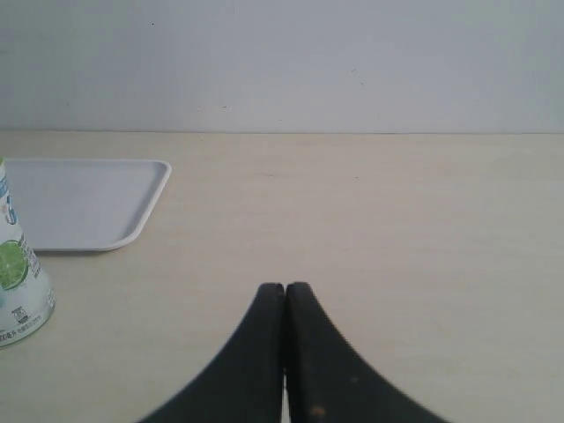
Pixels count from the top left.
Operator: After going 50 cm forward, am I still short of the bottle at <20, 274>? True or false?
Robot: False
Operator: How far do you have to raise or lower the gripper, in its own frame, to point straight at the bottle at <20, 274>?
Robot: It's 9.9 cm down.
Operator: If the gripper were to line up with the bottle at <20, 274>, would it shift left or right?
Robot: Easy: left.
